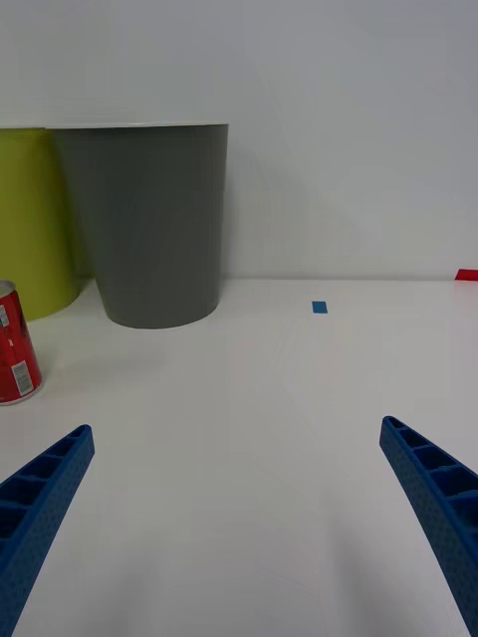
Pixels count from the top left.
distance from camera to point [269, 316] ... 518 millimeters
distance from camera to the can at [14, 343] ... 365 millimeters
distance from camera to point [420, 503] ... 113 millimeters
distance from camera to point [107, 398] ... 381 millimeters
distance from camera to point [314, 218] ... 584 millimeters
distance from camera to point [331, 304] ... 544 millimeters
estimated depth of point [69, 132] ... 394 millimeters
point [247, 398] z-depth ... 367 millimeters
